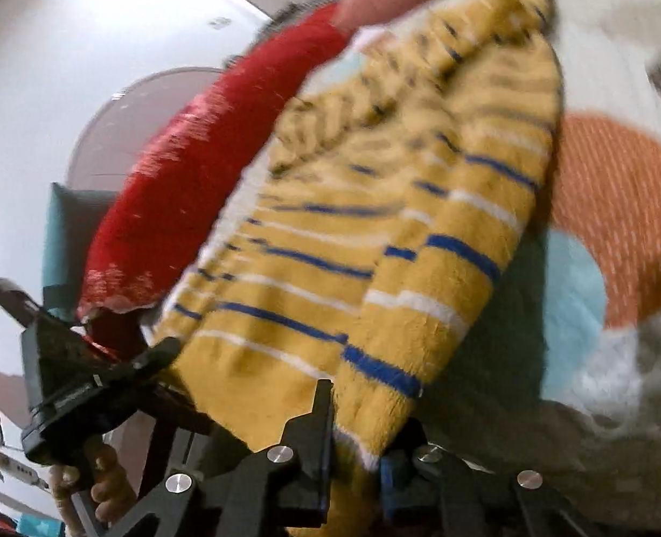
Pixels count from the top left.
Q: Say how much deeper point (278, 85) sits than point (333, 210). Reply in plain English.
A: Relative to the camera, point (278, 85) is deeper than point (333, 210) by 17.1 inches.
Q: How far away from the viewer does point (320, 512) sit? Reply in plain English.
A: The depth of point (320, 512) is 2.4 inches.
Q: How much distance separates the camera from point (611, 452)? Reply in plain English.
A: Point (611, 452) appears at a camera distance of 2.9 inches.
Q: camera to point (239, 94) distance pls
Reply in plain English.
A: By my estimate, point (239, 94) is 25.0 inches from the camera.
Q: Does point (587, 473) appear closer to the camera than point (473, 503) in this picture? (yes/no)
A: no
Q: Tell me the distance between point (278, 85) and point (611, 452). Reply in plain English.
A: The real-world distance between point (278, 85) and point (611, 452) is approximately 31.9 inches.
